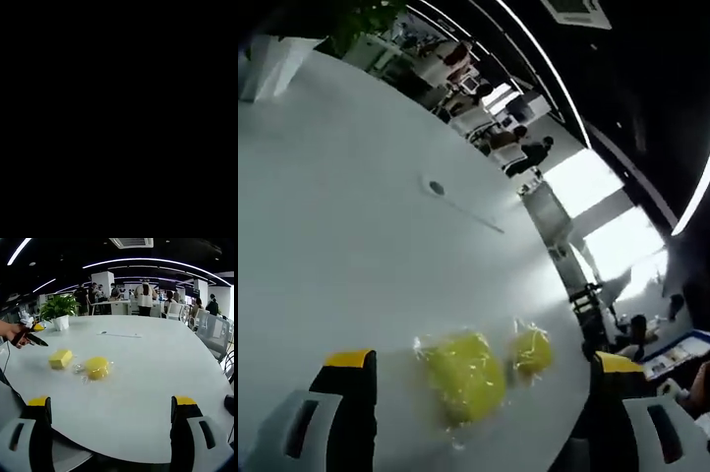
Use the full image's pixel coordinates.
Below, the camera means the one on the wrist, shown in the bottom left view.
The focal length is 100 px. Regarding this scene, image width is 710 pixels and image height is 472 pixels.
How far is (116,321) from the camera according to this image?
89.1 cm

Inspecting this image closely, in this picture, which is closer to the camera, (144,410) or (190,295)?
(144,410)

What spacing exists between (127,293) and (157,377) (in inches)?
216.97

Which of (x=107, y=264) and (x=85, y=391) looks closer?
(x=85, y=391)

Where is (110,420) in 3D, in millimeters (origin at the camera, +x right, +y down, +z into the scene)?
(-13, 153, 206)

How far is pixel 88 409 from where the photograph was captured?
0.230 metres

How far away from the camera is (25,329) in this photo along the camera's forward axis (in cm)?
30.0

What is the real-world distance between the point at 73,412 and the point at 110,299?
4168mm

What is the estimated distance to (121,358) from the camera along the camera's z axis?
41.3 cm

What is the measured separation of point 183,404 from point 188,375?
295mm

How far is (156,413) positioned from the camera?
0.209 m

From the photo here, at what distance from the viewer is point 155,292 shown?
2183mm

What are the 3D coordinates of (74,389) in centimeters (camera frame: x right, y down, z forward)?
(-13.0, 10.8, 28.4)

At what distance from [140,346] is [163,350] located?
0.118 m

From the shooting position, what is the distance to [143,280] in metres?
2.064

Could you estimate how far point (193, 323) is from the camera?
205.6 centimetres

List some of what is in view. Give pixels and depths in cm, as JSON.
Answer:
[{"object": "round block", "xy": [96, 367], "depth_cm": 31.4}, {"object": "white table", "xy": [159, 370], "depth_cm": 34.2}, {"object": "square block", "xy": [61, 359], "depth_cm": 35.4}, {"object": "potted plant", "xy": [59, 311], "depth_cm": 69.2}]

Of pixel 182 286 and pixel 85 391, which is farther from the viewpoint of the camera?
pixel 182 286
